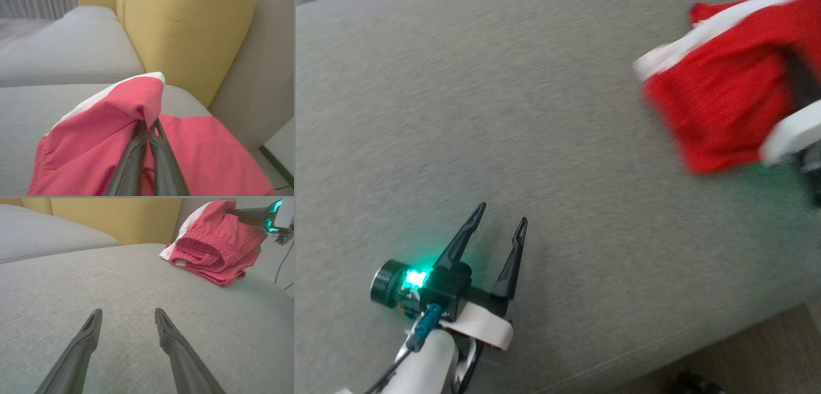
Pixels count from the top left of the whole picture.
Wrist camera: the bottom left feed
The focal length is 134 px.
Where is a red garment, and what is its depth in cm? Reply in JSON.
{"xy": [214, 238], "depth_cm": 24.1}
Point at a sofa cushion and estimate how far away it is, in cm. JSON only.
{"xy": [116, 279], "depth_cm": 20.3}
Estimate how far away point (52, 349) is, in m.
0.104
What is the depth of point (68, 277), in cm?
19.3
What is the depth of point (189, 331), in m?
0.144
